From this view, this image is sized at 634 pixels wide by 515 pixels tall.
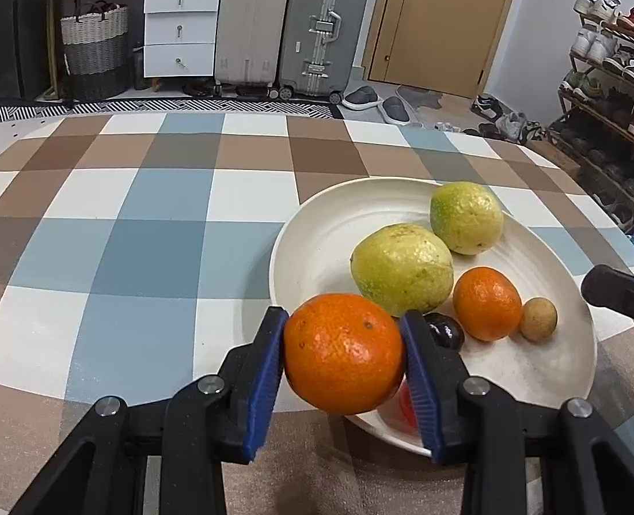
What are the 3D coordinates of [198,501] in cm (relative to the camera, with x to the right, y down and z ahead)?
(-2.1, 4.2, 4.8)

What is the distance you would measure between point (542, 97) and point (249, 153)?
2.288 m

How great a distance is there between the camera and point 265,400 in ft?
0.275

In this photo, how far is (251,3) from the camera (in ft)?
4.239

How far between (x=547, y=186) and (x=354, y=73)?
2.050m

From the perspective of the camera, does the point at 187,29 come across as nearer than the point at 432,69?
Yes

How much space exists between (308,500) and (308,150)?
0.309 meters

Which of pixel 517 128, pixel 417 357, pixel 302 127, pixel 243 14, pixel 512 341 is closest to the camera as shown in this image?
pixel 417 357

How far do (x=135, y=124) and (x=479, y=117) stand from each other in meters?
2.289

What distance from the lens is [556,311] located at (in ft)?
0.642

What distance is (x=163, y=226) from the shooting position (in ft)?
0.800

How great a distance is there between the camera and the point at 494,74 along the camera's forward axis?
2166 millimetres

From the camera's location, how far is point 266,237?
25.2cm

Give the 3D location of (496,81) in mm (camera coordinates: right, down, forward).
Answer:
(1357, -1323, 2200)

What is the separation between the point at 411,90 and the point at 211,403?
2517 millimetres

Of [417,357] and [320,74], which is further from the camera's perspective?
[320,74]

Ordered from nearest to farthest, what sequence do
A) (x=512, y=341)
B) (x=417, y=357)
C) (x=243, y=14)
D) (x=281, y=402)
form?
(x=417, y=357) → (x=281, y=402) → (x=512, y=341) → (x=243, y=14)

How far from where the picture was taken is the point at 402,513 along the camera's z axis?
13.0 cm

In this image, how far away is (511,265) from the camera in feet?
0.837

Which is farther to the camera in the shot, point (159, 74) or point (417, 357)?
point (159, 74)

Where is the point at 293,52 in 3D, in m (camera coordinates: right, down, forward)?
(-0.125, -0.966, 1.483)

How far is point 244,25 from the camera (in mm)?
1372

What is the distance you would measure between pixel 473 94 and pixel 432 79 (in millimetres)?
393
